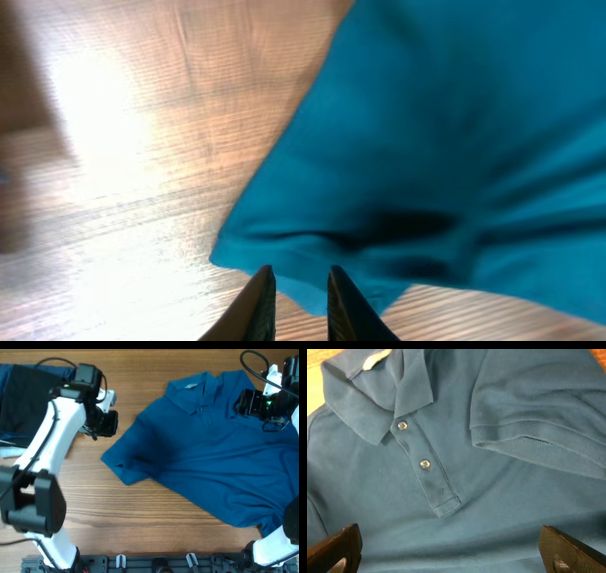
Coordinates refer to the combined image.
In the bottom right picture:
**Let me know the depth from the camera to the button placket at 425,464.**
Depth: 266mm.

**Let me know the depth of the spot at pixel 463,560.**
Depth: 258mm.

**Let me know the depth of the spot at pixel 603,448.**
Depth: 210mm.

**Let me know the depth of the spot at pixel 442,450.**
Depth: 259mm.

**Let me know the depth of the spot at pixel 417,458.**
Depth: 270mm.

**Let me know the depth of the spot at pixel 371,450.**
Depth: 289mm.

